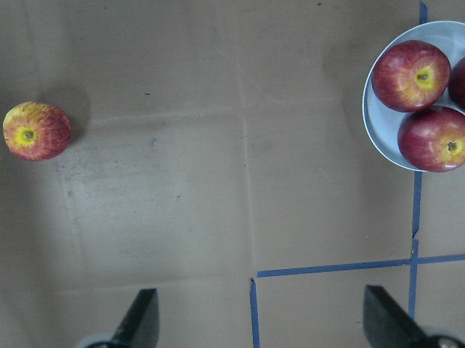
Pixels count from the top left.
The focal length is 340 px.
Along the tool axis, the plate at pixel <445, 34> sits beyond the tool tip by 27.4 centimeters.
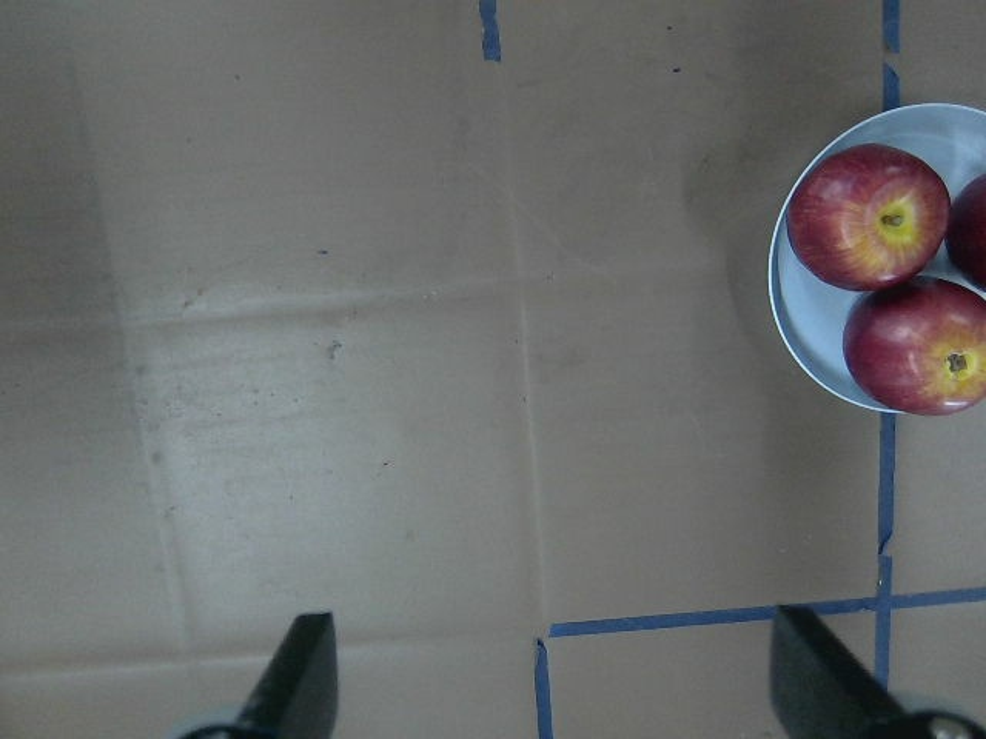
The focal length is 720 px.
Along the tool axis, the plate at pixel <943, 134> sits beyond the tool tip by 28.5 centimeters.
